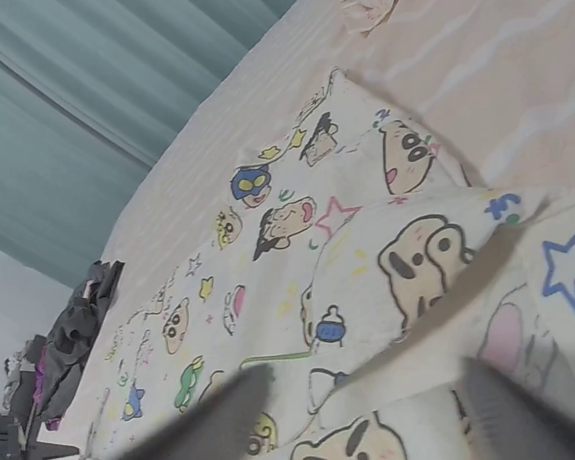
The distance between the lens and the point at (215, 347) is 27 centimetres.
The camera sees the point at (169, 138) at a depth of 176 centimetres.
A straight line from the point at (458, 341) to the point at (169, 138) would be 185 centimetres long.
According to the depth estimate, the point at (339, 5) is 48 centimetres from the camera.
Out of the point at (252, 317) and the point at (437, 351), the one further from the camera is the point at (252, 317).
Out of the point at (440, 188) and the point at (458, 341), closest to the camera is the point at (458, 341).
